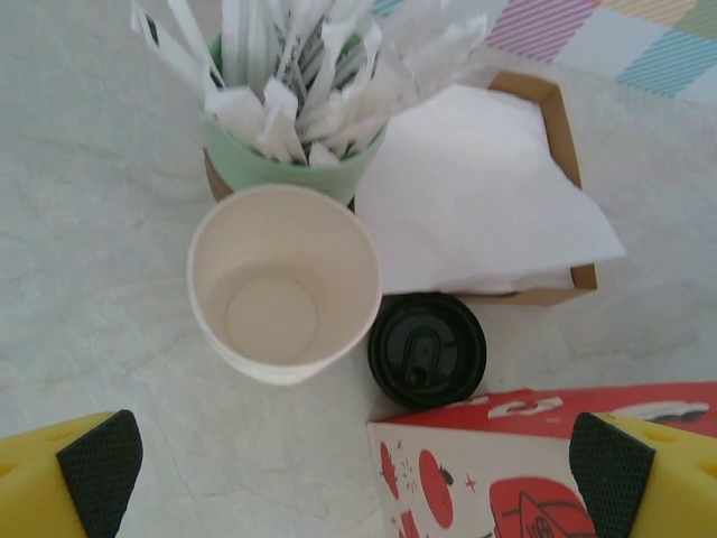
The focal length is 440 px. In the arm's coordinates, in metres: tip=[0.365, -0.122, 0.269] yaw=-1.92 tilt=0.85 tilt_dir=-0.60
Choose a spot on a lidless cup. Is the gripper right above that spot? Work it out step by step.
Lidless cup: at (282, 286)
Spot straight below the gripper: (264, 437)
Gap right in the picture ≈ 0.003 m
Gap up in the picture ≈ 0.097 m
Picture right, in the arm's axes = (cos(yaw), sin(yaw)) = (cos(-1.92), sin(-1.92)) = (-0.342, -0.940)
Picture up, in the arm's axes = (-sin(yaw), cos(yaw)) = (0.940, -0.342)
Move = gap right × picture right + gap up × picture up = 0.003 × (-0.342, -0.940) + 0.097 × (0.940, -0.342) = (0.090, -0.036) m
Target = tip + move = (0.365, -0.122) + (0.090, -0.036) = (0.455, -0.158) m
Distance to move = √(0.090² + (-0.036)²) = 0.097 m
Lined up (within 0.02 m)? 0.097 ≥ 0.02, so no
